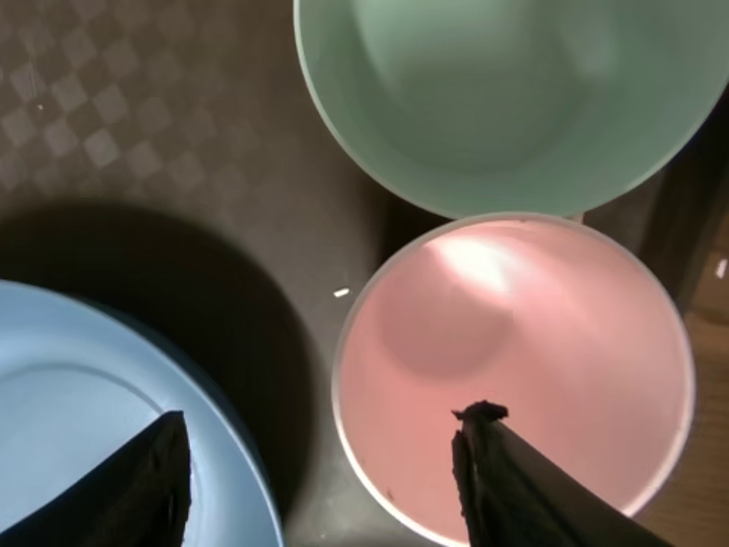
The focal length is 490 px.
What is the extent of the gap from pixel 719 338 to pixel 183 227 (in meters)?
0.211

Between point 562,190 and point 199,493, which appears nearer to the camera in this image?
point 562,190

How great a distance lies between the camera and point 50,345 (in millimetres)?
185

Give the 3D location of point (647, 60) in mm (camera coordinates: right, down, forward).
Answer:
(89, -68, 165)

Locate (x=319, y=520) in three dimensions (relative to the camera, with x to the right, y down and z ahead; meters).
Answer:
(-0.019, 0.103, 0.204)

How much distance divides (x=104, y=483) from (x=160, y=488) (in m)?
0.017

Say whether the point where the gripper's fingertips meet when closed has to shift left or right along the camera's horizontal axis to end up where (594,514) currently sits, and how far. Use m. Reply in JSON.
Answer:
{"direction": "right", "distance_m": 0.037}

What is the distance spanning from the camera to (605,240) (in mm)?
112

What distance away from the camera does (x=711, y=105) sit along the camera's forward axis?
0.142 metres

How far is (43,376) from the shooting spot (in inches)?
7.63

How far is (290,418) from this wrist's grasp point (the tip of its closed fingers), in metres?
0.110

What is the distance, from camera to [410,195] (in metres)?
0.150

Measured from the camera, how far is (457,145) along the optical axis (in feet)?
0.617

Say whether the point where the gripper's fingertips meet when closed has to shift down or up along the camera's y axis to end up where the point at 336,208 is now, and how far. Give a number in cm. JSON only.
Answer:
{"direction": "up", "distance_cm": 5.9}

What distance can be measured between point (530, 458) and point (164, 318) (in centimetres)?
16.0

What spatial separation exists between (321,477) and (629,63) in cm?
19.0

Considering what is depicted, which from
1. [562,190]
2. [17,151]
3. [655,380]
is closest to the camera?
[655,380]

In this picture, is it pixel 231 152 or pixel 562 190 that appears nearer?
pixel 562 190

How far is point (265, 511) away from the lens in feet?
0.560

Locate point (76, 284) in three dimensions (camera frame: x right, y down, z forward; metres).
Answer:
(-0.119, 0.005, 0.191)

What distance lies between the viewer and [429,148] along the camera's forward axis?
0.188 meters

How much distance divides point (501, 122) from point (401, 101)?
0.038m

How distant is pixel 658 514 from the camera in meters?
0.207

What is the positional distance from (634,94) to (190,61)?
0.513ft

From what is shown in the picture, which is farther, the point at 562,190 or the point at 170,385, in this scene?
the point at 170,385

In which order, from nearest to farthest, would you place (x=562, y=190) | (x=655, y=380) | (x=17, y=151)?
(x=655, y=380), (x=562, y=190), (x=17, y=151)

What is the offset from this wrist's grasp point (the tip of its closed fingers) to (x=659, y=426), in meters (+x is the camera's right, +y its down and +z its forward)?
(0.075, -0.001, 0.021)
